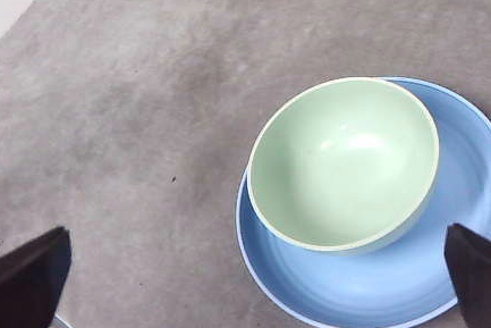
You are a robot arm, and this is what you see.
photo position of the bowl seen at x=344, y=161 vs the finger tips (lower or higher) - higher
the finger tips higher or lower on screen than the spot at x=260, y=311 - higher
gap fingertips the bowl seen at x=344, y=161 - 29.5 cm
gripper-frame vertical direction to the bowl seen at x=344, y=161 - down
